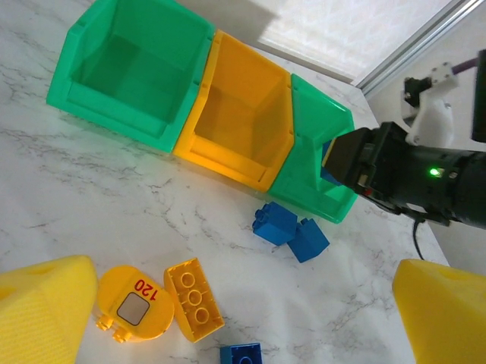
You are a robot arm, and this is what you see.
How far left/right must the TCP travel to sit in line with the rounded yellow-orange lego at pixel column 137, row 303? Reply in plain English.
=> Just about 8.1 cm left.
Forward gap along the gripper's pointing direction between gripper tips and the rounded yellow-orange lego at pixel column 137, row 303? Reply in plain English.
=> 7.7 cm forward.
